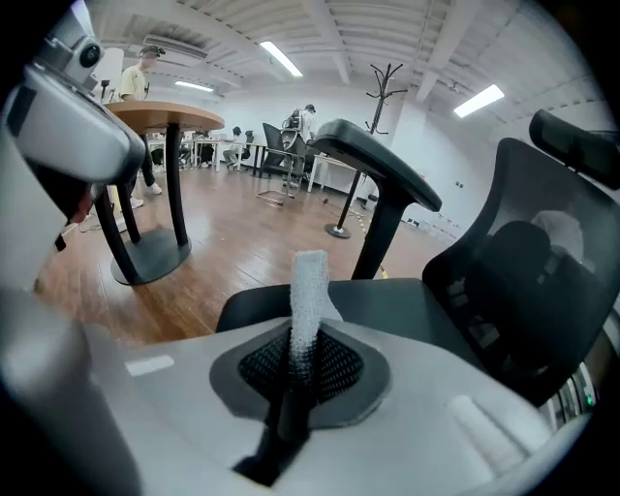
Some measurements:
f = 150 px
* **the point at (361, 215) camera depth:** 8 ft
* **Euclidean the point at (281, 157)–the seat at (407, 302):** 6 ft
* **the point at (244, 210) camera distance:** 5 ft
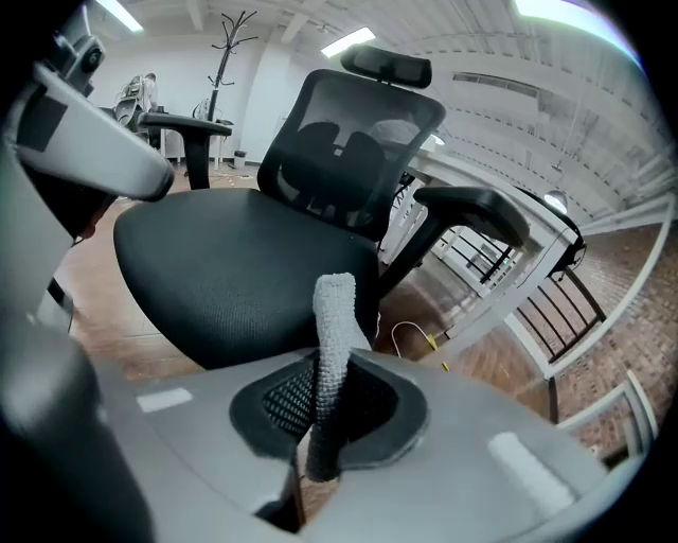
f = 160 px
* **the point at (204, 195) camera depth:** 1 ft
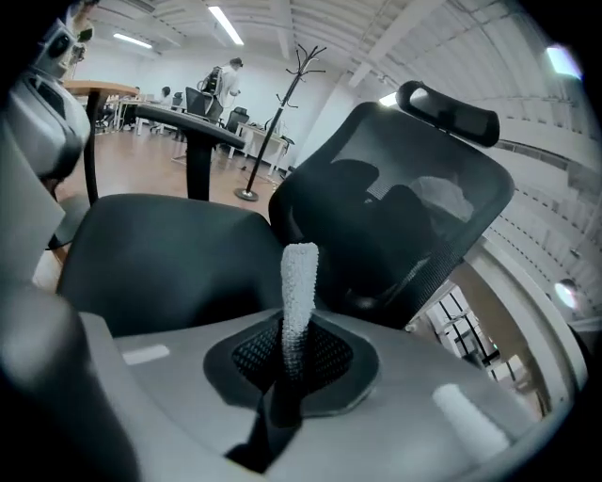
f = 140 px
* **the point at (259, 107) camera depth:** 8 ft
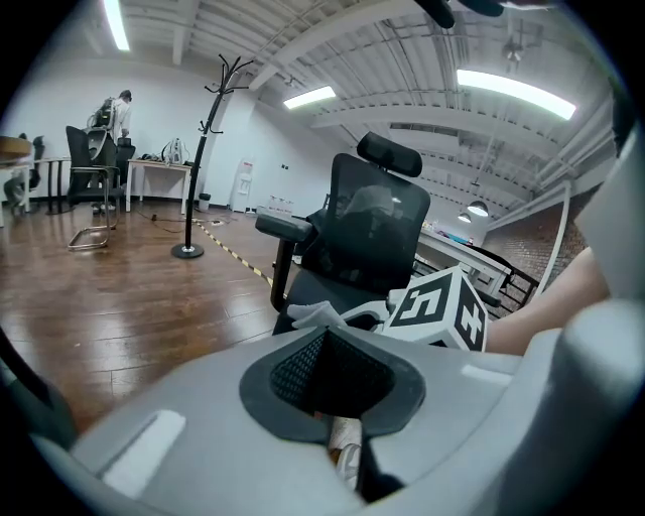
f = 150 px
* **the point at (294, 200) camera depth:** 14 ft
